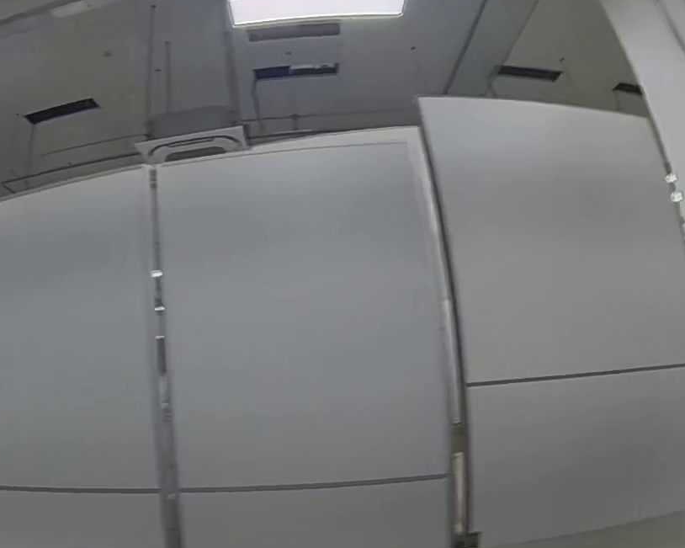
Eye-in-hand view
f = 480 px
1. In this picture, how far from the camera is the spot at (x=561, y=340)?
About 1.674 meters from the camera.
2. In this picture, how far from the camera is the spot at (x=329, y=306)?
About 1.650 meters from the camera.
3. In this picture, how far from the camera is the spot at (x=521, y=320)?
About 1.677 meters from the camera.
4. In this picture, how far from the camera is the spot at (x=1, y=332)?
About 1.535 meters from the camera.
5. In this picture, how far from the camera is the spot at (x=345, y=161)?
About 1.793 meters from the camera.
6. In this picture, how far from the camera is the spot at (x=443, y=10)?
About 5.985 meters from the camera.
